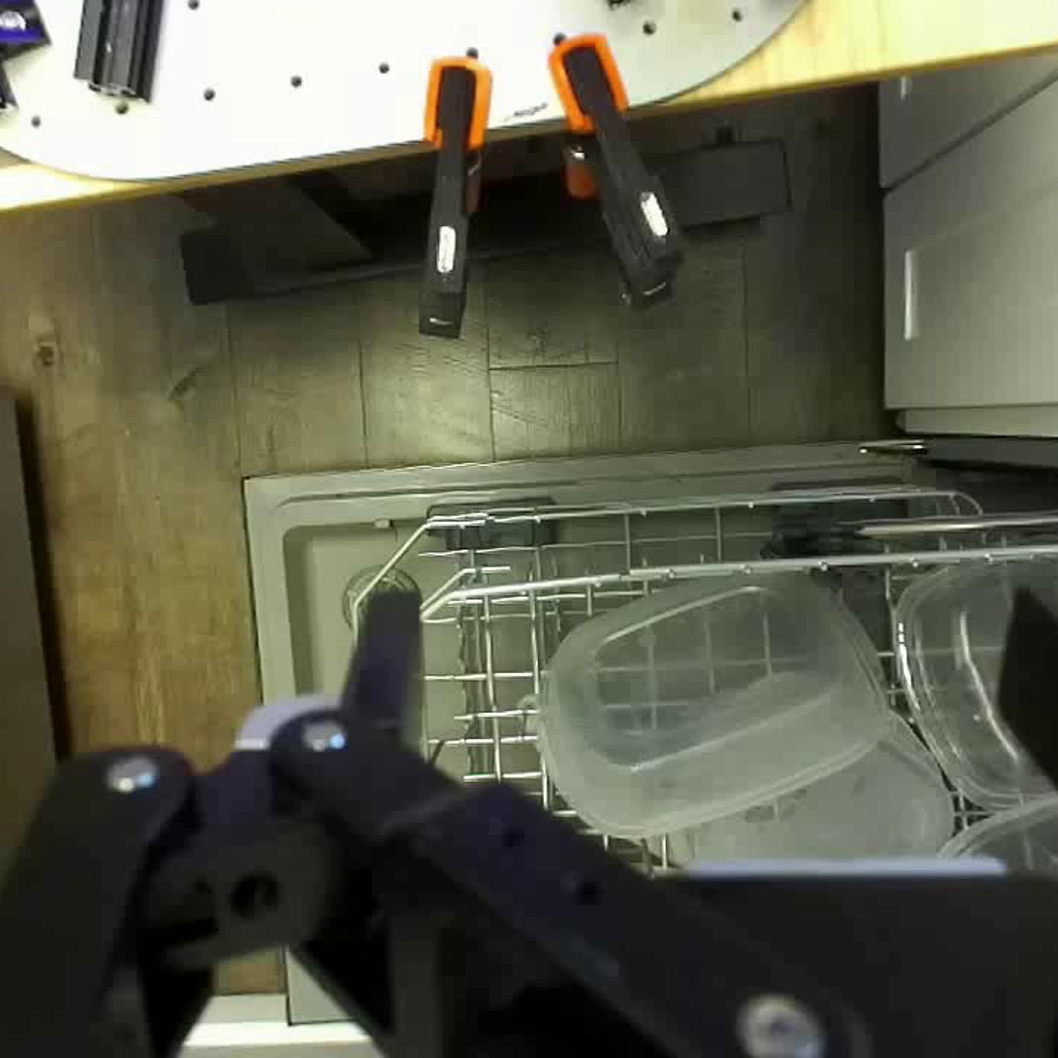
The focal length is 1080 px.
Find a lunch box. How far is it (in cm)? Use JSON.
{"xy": [717, 704], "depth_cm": 66.7}
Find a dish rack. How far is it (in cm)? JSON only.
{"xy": [1044, 544], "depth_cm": 64.8}
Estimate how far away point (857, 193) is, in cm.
124.9
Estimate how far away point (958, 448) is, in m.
1.050
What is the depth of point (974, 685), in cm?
68.7
